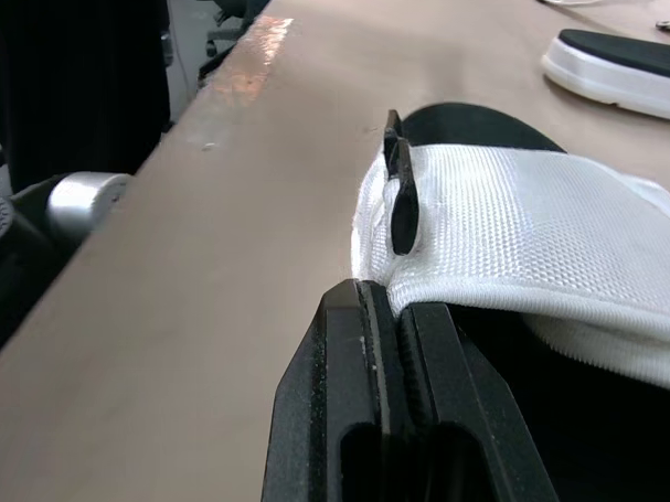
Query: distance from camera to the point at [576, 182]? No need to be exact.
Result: I'd say 13 cm.
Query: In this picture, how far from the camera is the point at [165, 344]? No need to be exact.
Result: Roughly 13 cm.
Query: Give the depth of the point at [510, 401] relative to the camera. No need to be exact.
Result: Looks like 6 cm.
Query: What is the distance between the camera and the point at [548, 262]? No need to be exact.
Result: Close to 8 cm.
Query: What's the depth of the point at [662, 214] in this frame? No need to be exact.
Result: 13 cm.
